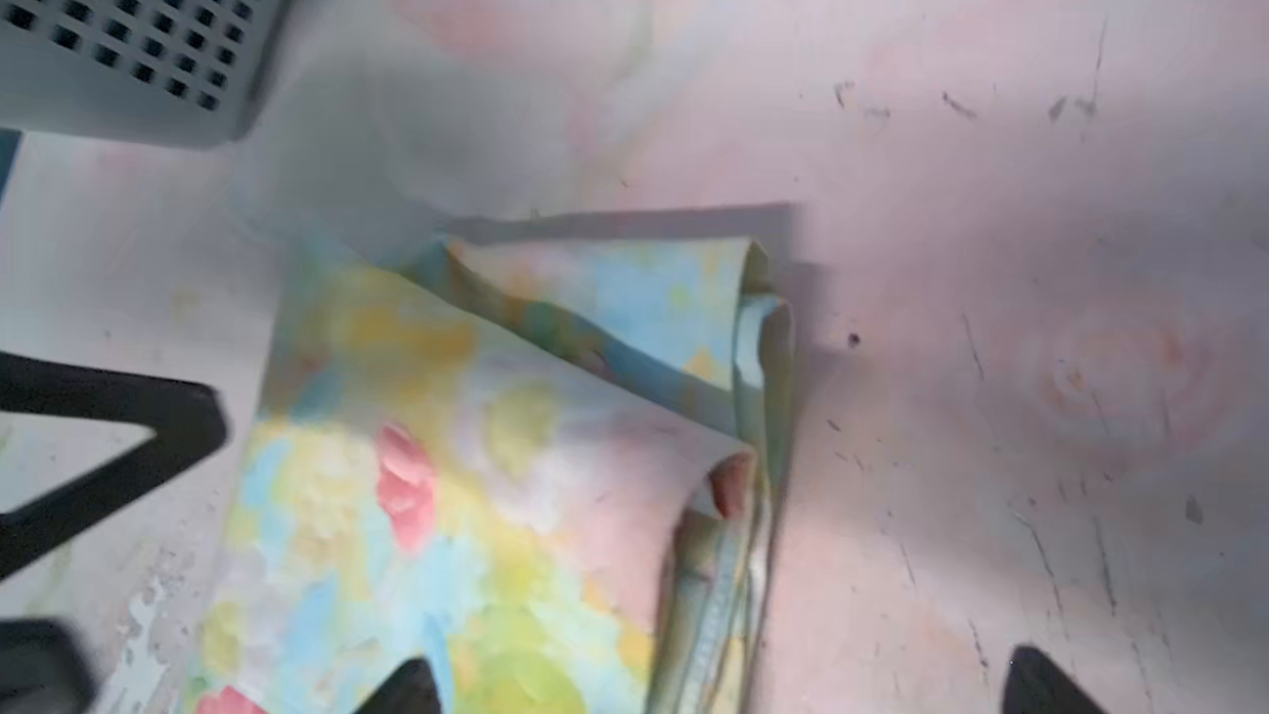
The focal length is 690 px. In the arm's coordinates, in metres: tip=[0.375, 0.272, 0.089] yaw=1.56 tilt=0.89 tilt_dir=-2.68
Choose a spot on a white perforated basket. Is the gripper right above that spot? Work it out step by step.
White perforated basket: pixel (103, 33)
Where the gripper would land: (864, 617)
Error right in the picture ~ -0.264 m
Error up in the picture ~ 0.188 m
Picture right, in the arm's axes = (cos(yaw), sin(yaw)) = (cos(1.56), sin(1.56)) = (0.011, 1.000)
Picture up, in the arm's axes = (-sin(yaw), cos(yaw)) = (-1.000, 0.011)
Move = error right * picture right + error up * picture up = -0.264 * (0.011, 1.000) + 0.188 * (-1.000, 0.011) = (-0.191, -0.262) m
Goal = tip + move = (0.375, 0.272) + (-0.191, -0.262) = (0.184, 0.010) m
Length of the move = sqrt((-0.191)**2 + (-0.262)**2) = 0.324 m
Lined up (within 0.02 m)? 0.324 >= 0.02, so no
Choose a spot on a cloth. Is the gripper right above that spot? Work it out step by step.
Cloth: pixel (506, 408)
Where the gripper would land: (864, 617)
Error right in the picture ~ -0.072 m
Error up in the picture ~ 0.044 m
Picture right, in the arm's axes = (cos(yaw), sin(yaw)) = (cos(1.56), sin(1.56)) = (0.011, 1.000)
Picture up, in the arm's axes = (-sin(yaw), cos(yaw)) = (-1.000, 0.011)
Move = error right * picture right + error up * picture up = -0.072 * (0.011, 1.000) + 0.044 * (-1.000, 0.011) = (-0.045, -0.072) m
Goal = tip + move = (0.375, 0.272) + (-0.045, -0.072) = (0.330, 0.200) m
Length of the move = sqrt((-0.045)**2 + (-0.072)**2) = 0.085 m
Lined up (within 0.02 m)? 0.085 >= 0.02, so no
